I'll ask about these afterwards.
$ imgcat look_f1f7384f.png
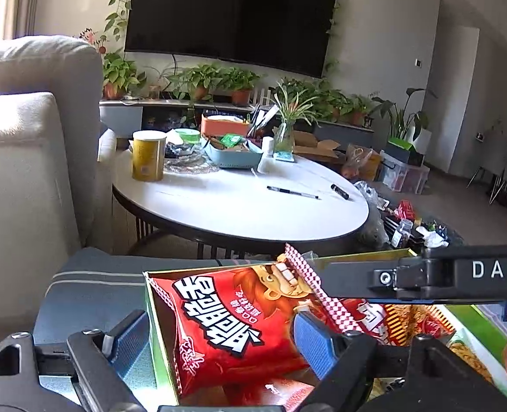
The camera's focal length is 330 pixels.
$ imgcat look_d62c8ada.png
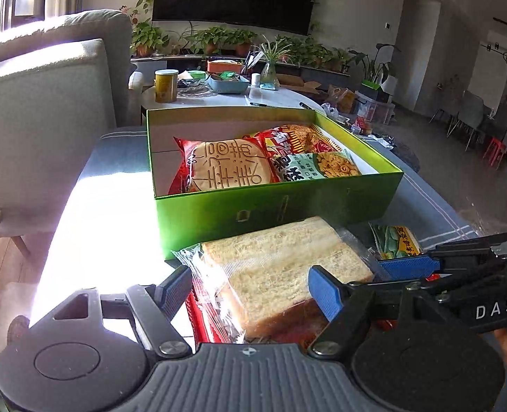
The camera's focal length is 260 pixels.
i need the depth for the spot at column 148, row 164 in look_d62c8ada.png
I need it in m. 0.34 m.
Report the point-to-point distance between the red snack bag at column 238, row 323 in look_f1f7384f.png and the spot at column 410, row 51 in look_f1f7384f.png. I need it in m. 3.58 m.
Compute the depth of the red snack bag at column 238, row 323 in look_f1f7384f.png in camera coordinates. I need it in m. 0.17 m.
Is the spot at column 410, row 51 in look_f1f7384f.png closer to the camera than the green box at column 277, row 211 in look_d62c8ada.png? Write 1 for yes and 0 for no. 0
